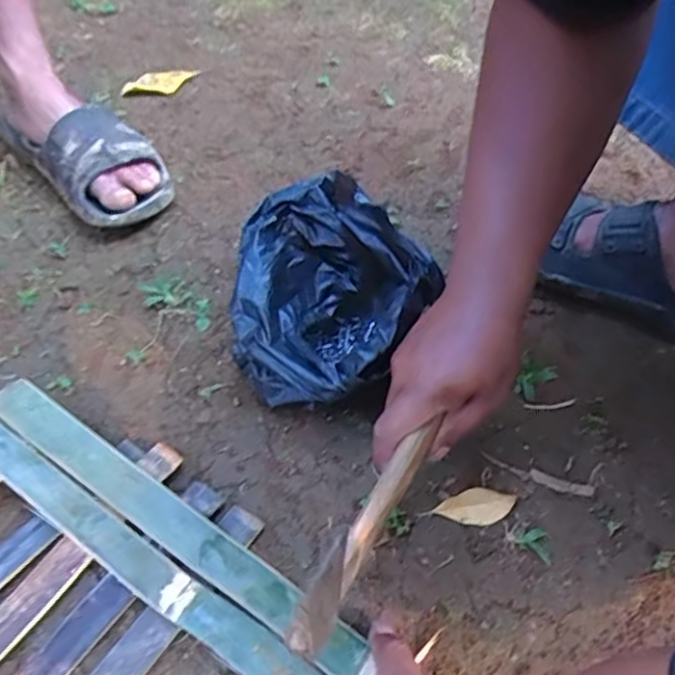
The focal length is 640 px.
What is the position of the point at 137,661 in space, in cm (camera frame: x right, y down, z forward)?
(-13.1, 21.3, 41.6)

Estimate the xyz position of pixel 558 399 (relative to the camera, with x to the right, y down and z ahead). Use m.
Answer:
(0.192, 0.054, 0.540)

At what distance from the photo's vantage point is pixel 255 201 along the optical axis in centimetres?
75.8

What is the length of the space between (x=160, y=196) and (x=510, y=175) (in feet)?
1.39

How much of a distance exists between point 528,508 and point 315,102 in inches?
24.34

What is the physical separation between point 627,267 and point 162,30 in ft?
2.61

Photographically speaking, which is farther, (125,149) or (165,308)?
(125,149)

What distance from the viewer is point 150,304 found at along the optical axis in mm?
646

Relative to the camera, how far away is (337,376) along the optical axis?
18.89 inches

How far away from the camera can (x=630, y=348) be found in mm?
581

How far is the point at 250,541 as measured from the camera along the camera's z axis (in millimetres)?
468

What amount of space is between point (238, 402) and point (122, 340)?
5.49 inches

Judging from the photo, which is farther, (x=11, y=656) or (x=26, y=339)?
(x=26, y=339)

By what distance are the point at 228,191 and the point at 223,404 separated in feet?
1.00

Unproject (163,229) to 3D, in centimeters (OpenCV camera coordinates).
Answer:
(-18.4, -11.4, 72.1)

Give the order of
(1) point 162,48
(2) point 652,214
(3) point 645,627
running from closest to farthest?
1. (3) point 645,627
2. (2) point 652,214
3. (1) point 162,48

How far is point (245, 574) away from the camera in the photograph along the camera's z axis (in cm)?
43.4

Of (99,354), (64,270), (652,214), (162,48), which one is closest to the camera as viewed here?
(652,214)

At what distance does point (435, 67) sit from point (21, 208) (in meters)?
0.56

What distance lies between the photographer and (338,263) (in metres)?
0.57

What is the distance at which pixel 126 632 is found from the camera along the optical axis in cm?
43.0

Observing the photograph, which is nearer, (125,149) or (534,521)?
(534,521)

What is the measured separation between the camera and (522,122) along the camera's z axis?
0.41m
